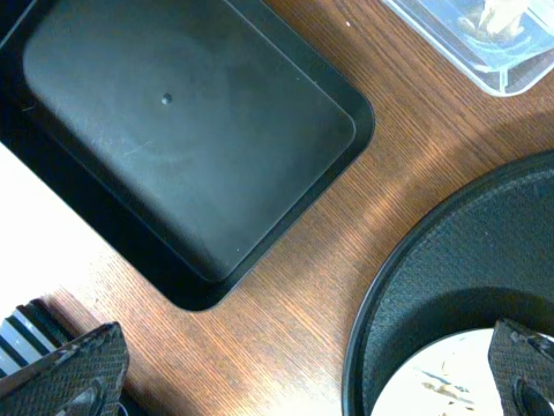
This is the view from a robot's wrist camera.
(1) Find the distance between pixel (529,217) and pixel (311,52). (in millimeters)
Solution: about 195 millimeters
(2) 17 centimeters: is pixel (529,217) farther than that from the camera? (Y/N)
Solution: Y
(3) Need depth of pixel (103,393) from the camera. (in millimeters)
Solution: about 88 millimeters
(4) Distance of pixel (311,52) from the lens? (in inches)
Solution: about 10.1 inches
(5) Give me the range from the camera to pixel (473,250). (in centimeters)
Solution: about 26.2 centimeters
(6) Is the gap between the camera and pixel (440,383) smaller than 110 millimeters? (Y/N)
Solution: N
